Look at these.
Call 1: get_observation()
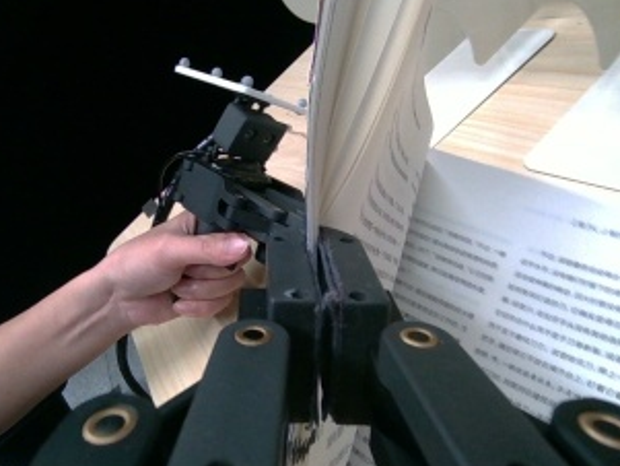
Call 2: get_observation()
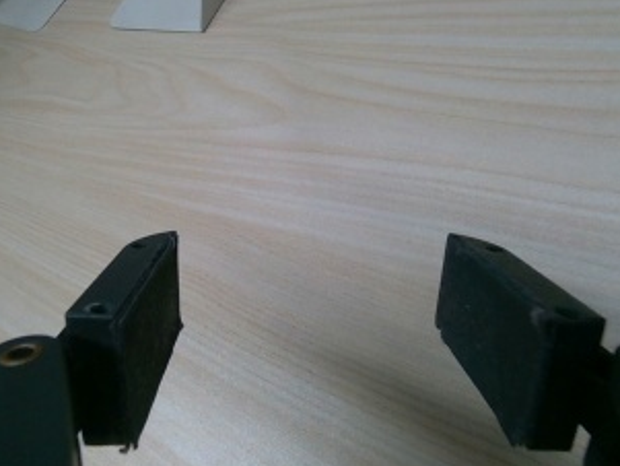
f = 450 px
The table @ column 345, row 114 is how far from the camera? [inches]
7.1
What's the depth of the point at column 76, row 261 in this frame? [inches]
7.7
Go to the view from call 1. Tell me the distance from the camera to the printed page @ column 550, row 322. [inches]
8.5
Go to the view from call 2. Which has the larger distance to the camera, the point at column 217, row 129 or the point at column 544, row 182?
point at column 217, row 129
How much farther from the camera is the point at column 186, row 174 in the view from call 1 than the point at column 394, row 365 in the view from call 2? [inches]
5.3
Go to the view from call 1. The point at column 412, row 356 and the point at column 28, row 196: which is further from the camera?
point at column 28, row 196
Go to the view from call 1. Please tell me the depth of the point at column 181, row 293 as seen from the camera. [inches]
11.9
